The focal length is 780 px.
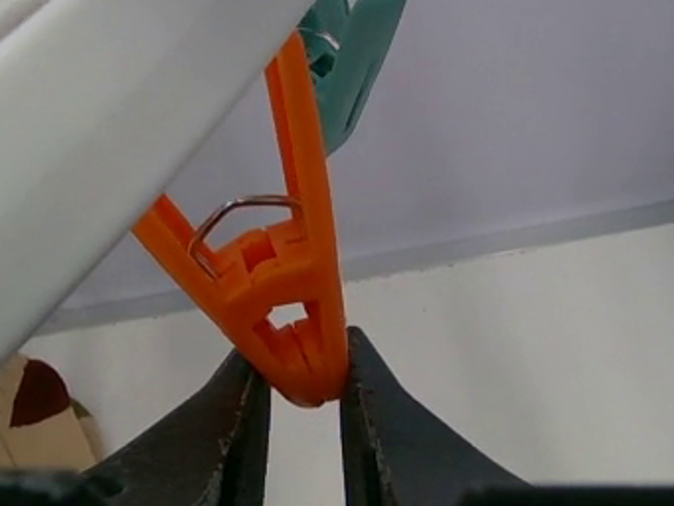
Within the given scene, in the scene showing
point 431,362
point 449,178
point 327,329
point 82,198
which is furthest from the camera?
point 449,178

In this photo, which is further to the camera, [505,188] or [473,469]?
[505,188]

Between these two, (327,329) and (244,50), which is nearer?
(244,50)

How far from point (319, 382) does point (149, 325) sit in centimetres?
48.0

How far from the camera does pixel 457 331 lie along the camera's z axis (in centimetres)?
53.4

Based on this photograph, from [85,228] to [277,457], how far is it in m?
0.437

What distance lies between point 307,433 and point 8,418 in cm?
19.4

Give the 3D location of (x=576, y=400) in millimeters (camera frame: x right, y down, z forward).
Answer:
(148, 92, 484)

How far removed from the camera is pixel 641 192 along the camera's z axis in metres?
0.591

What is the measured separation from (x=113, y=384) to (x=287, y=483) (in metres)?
0.156

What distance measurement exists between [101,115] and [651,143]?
0.547 meters

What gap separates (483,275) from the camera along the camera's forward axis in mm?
564

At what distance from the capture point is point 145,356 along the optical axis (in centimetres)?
56.2

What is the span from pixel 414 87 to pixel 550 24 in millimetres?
92

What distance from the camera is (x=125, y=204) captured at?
75 millimetres

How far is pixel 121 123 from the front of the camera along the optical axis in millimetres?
74

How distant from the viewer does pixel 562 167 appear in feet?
1.852

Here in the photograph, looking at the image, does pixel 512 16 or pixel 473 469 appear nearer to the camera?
pixel 473 469

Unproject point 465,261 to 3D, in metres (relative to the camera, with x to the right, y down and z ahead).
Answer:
(0.095, 0.007, 0.576)

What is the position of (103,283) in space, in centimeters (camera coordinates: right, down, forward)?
(-18.3, 2.4, 60.1)

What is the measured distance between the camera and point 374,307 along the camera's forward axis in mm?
559

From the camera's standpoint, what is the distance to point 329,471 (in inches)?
18.77

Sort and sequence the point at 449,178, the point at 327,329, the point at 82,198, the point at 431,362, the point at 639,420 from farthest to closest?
1. the point at 449,178
2. the point at 431,362
3. the point at 639,420
4. the point at 327,329
5. the point at 82,198
